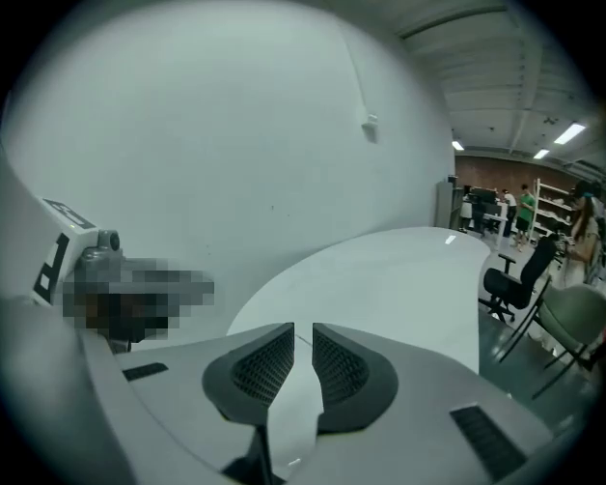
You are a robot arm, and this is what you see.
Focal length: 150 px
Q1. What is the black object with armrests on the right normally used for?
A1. Sitting on

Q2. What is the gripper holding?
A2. Nothing

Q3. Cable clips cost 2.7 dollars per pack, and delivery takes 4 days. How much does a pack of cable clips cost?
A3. 2.7 dollars

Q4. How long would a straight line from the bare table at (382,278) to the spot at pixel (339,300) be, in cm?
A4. about 15.5cm

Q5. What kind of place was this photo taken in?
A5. It is an indoor workspace that looks like an office or lab.

